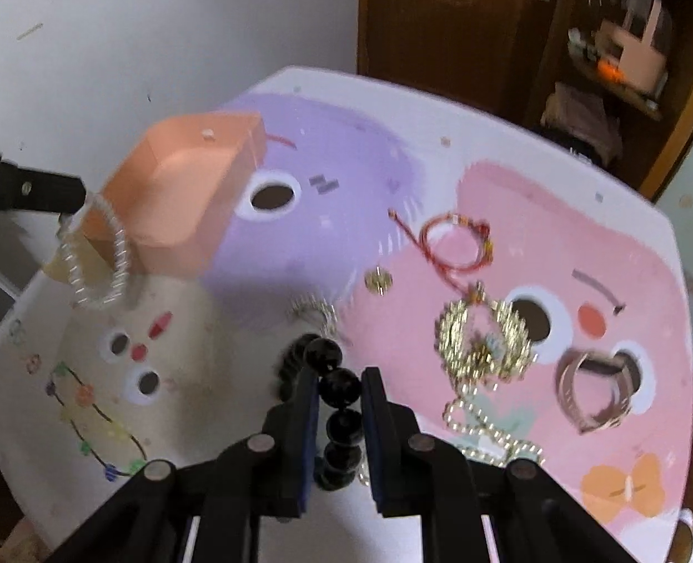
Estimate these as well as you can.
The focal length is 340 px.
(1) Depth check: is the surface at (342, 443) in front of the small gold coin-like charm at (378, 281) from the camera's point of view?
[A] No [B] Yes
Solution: B
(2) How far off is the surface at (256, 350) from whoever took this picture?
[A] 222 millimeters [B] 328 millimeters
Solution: A
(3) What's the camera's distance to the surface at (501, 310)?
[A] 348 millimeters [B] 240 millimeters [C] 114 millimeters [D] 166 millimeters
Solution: B
